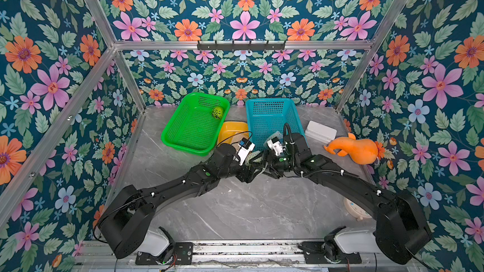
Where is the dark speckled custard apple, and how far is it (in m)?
(217, 112), 1.111 m
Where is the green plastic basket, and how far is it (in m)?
(193, 128), 1.117 m
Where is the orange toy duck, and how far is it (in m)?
(359, 151), 0.938 m
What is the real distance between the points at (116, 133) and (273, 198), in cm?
81.3
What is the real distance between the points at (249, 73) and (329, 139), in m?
0.53
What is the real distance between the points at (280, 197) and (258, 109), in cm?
48.0
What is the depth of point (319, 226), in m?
0.82
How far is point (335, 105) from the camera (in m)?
1.25
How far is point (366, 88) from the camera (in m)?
1.03
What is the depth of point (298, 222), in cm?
82.7
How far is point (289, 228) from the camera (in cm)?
81.1
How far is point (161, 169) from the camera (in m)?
0.97
